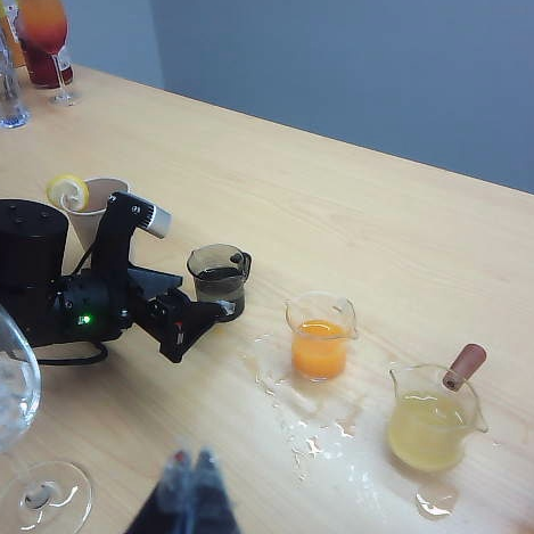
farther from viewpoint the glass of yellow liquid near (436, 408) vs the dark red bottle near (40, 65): The dark red bottle.
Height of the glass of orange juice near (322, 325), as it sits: 0.044m.
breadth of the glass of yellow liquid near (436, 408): 0.077m.
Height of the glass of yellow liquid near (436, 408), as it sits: 0.039m.
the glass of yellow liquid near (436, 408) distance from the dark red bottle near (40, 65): 0.994m.
